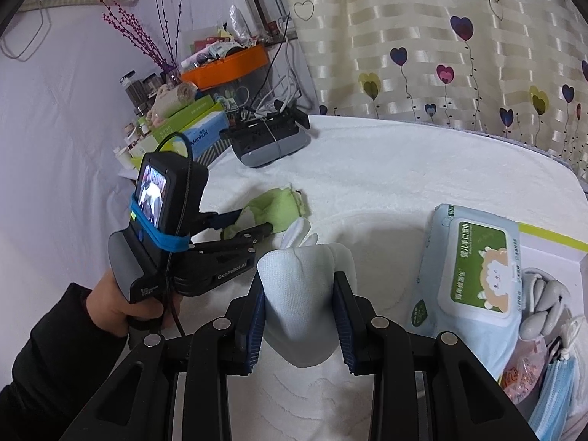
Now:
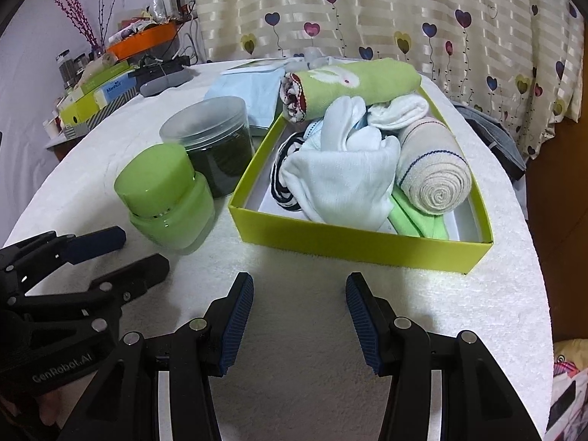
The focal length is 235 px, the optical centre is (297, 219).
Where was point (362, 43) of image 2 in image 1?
[504, 104]
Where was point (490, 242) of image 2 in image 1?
out of view
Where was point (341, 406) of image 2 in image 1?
out of view
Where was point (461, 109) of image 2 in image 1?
[587, 196]
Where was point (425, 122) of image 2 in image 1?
out of view
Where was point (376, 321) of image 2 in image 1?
on the gripper
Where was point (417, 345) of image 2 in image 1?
on the gripper
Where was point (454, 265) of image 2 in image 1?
out of view
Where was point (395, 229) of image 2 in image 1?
out of view
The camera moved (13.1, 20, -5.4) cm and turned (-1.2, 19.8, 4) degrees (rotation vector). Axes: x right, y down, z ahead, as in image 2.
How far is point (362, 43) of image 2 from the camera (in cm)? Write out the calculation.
Match in image 1: (504, 104)
Lens distortion: too large to triangulate
Estimated depth: about 51.0 cm
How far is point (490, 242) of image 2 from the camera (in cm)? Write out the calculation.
Match in image 1: out of view, so can't triangulate
Estimated depth: about 9.5 cm
